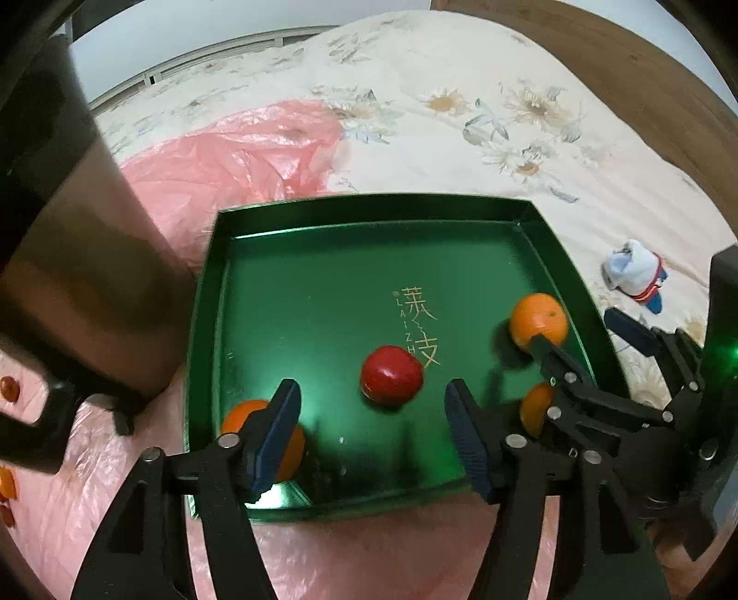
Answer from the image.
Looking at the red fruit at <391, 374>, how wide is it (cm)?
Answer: About 3.3 cm.
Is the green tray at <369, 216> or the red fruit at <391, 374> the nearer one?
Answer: The red fruit.
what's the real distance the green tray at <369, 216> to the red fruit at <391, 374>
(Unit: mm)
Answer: About 147 mm.
